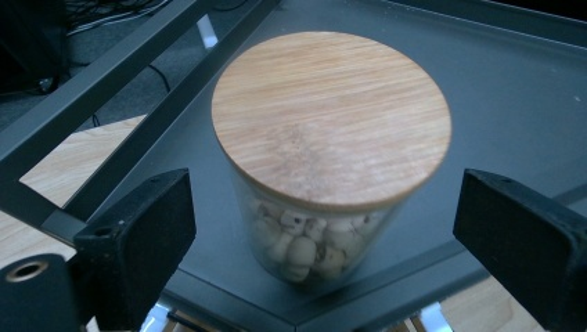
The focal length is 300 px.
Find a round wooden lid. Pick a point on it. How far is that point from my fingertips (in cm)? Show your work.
Where the fingertips would meet: at (319, 186), depth ≈ 11.4 cm
Round wooden lid: at (331, 116), depth ≈ 8.5 cm
Forward = object depth - fingertip depth = 8.5 - 11.4 = -2.9 cm
Right of the fingertips ≈ 0.1 cm
Down from the fingertips ≈ -2.1 cm
Straight-line distance = √(forward² + right² + down²) = √((-2.9)² + 0.1² + (-2.1)²) = 3.6 cm
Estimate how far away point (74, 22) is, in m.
1.57
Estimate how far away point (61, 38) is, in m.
1.37
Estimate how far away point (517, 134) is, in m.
0.20
